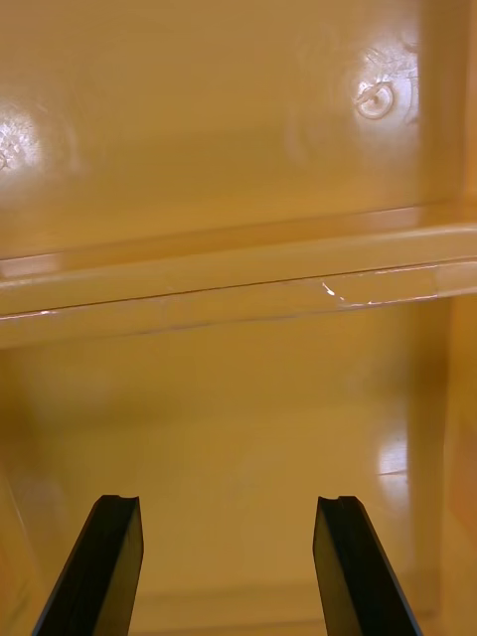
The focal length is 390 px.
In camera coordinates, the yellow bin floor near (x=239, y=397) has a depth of 9.9 inches.
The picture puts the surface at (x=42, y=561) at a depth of 11.5 inches.
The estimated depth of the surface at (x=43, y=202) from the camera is 8.6 inches.
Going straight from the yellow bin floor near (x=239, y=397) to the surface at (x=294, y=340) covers 2.0 inches.
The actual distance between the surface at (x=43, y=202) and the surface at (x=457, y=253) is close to 8.3 inches.
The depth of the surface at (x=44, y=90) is 7.9 inches.
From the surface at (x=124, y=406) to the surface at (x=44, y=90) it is 7.3 inches.
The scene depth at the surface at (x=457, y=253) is 6.3 inches.
